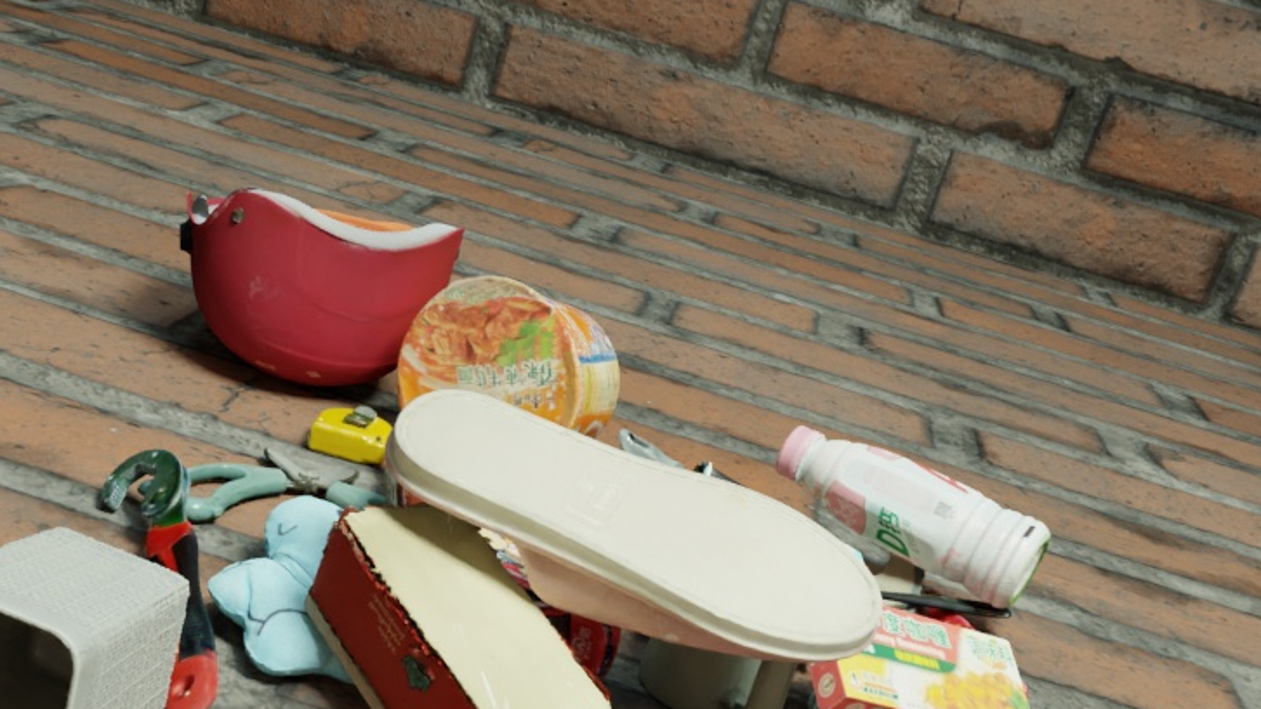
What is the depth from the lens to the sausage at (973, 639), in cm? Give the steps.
Edge pixels: (927, 595), (1025, 697)
True size across the view ~ 9.8 cm
Size in pixels = sqrt((1025 - 927)**2 + (697 - 595)**2) = 141 px
Focal length ~ 1590 px
Distance from the camera = focal length * true size / size in pixels = 1590 * 9.8 / 141 = 110.5 cm
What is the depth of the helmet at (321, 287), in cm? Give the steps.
Edge pixels: (180, 227), (450, 279)
True size across the view ~ 21.9 cm
Size in pixels = sqrt((450 - 180)**2 + (279 - 227)**2) = 275 px
Distance from the camera = focal length * true size / size in pixels = 1590 * 21.9 / 275 = 126.6 cm
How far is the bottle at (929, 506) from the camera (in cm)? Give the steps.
Edge pixels: (779, 451), (1033, 575)
True size across the view ~ 20.4 cm
Size in pixels = sqrt((1033 - 779)**2 + (575 - 451)**2) = 283 px
Distance from the camera = focal length * true size / size in pixels = 1590 * 20.4 / 283 = 114.6 cm
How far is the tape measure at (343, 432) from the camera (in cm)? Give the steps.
Edge pixels: (306, 436), (389, 435)
True size across the view ~ 6.0 cm
Size in pixels = sqrt((389 - 306)**2 + (436 - 435)**2) = 83 px
Distance from the camera = focal length * true size / size in pixels = 1590 * 6.0 / 83 = 114.9 cm
